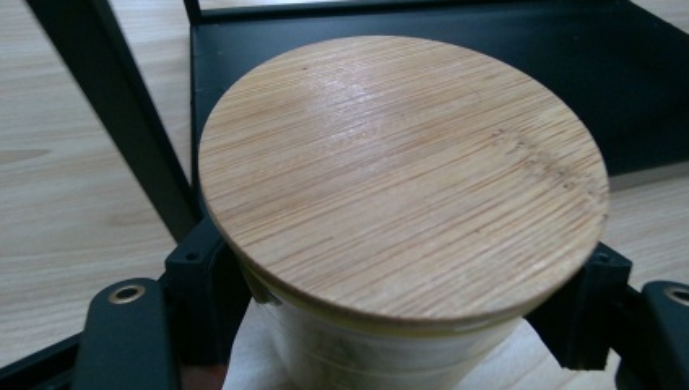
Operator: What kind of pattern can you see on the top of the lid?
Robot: The top of the lid has a streaky wood grain of fine, roughly parallel lines.
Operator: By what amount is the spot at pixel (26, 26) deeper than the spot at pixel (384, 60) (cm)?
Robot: Around 17 cm
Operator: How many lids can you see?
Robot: I can see one lid.
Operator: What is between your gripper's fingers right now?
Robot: A round container with a lid is between my gripper's fingers.
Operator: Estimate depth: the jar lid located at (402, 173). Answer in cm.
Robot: Around 6 cm
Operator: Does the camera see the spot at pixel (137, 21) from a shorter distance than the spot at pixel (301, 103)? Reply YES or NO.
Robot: NO
